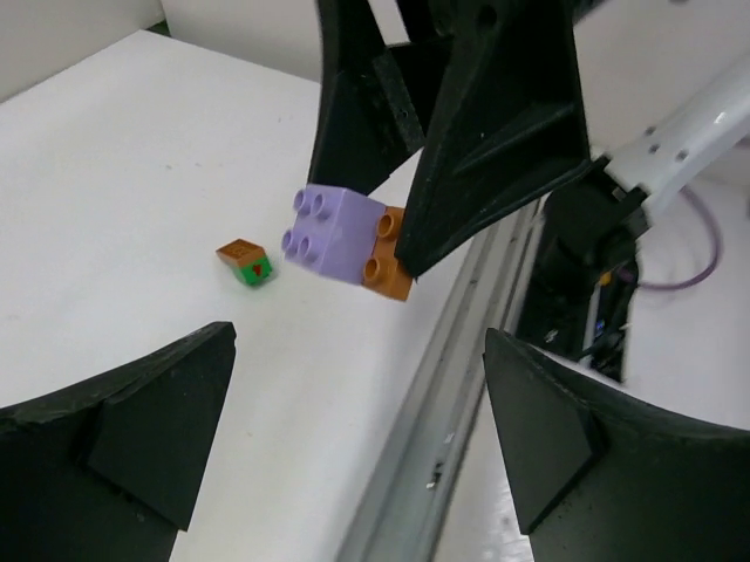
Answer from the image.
### On screen, must the held purple lego located at x=335, y=234 move down or up to reach the metal rail located at x=440, y=386?
down

### When the metal rail located at x=440, y=386 is moved to the tiny brown-and-green lego located at x=246, y=261, does it go right or left in the photo?
left

### width of the tiny brown-and-green lego located at x=246, y=261 more than 4 in?
no

### hey, quick one: if someone slid the held purple lego located at x=335, y=234 over to the metal rail located at x=440, y=386, would it be getting closer to the camera or farther from it?
farther

